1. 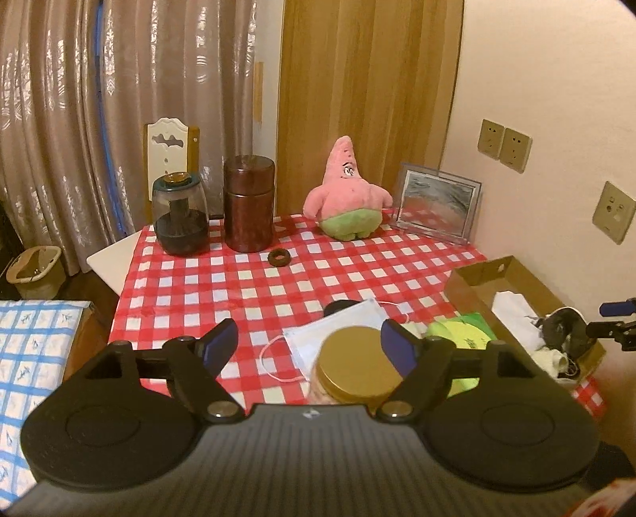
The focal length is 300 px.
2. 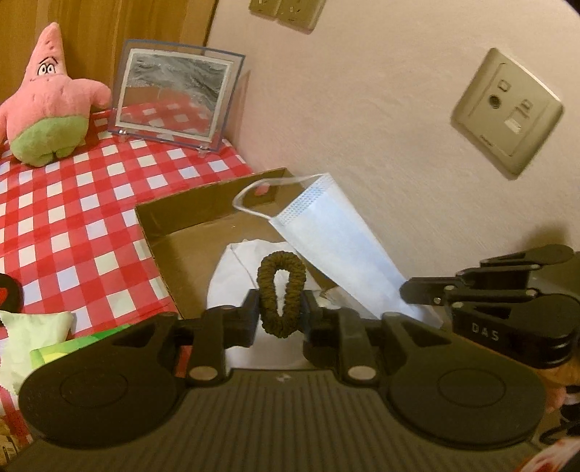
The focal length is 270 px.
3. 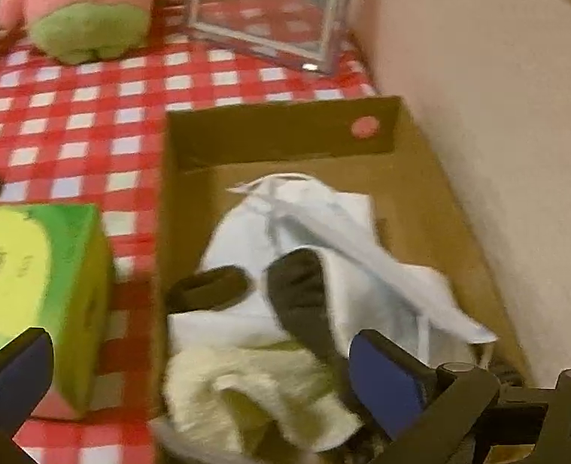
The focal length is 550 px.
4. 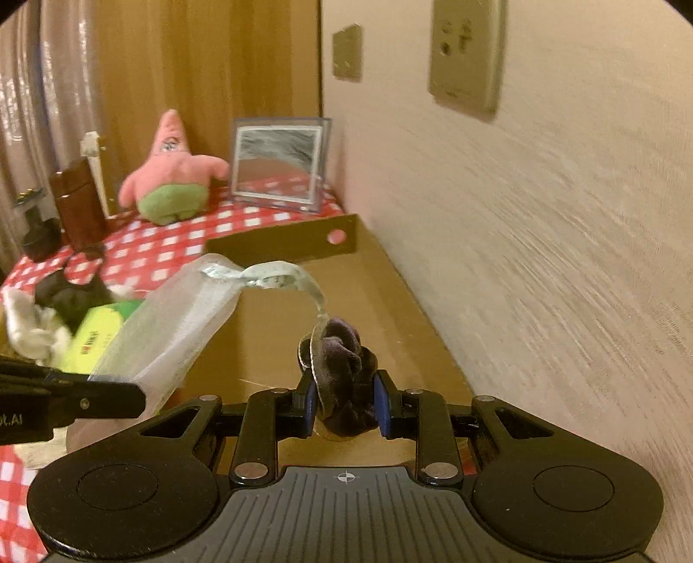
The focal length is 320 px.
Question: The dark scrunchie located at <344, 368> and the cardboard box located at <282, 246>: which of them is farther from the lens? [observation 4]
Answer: the cardboard box

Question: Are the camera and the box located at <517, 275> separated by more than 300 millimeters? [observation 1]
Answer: yes

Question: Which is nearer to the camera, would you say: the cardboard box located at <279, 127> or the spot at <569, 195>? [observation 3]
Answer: the spot at <569, 195>

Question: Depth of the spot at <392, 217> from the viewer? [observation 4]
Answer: 360 millimeters

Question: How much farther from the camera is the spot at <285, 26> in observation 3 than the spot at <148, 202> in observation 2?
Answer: 354 millimeters

